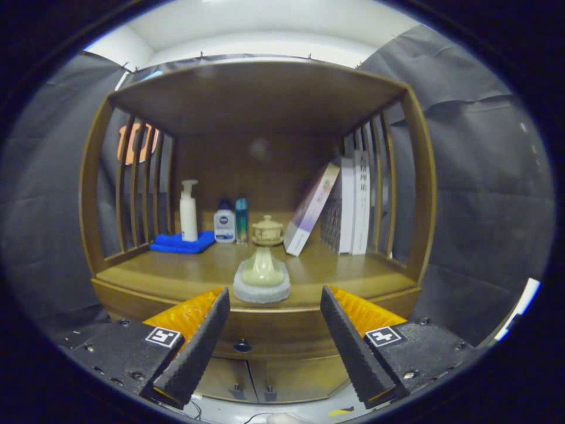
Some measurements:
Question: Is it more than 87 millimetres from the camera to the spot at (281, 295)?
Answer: yes

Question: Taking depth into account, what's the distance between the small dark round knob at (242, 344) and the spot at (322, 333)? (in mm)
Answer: Looks like 110 millimetres.

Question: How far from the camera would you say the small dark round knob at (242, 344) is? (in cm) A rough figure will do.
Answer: It's 19 centimetres away.

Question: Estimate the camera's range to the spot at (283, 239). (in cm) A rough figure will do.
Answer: Somewhere near 50 centimetres.

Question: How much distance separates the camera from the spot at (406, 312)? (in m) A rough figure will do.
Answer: That's 0.21 metres.

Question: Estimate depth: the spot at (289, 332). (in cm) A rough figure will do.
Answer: Maybe 19 centimetres.

